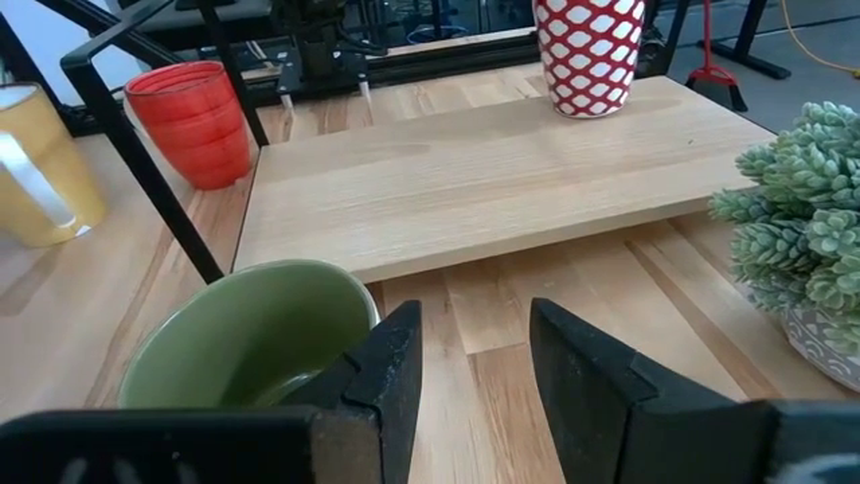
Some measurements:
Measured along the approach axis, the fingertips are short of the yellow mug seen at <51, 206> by 247 mm.
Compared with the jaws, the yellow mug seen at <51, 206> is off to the left.
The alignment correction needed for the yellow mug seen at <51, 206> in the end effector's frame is 329 mm left and 40 mm down.
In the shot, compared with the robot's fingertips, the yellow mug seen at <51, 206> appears higher.
